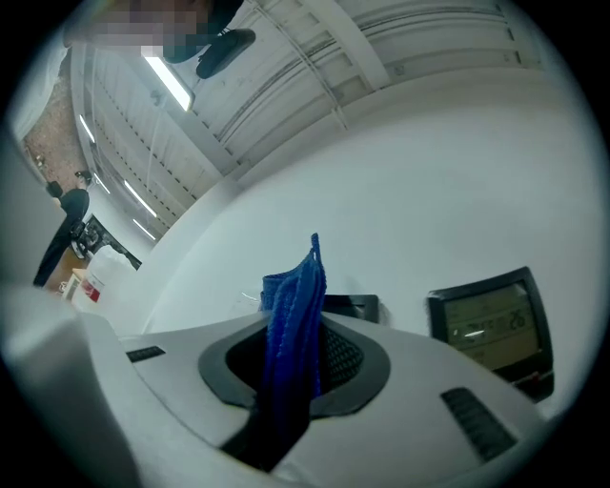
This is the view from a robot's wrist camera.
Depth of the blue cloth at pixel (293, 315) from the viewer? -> 0.078 m.
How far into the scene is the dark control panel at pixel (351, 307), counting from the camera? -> 0.092 m.
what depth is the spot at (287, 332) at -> 0.075 m.
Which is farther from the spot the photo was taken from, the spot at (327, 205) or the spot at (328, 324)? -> The spot at (327, 205).
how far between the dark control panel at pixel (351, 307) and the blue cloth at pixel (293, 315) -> 0.041 m.
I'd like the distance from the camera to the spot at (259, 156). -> 1.512 m.
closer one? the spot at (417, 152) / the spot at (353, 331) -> The spot at (353, 331).
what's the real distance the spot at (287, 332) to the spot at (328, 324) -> 0.026 m.
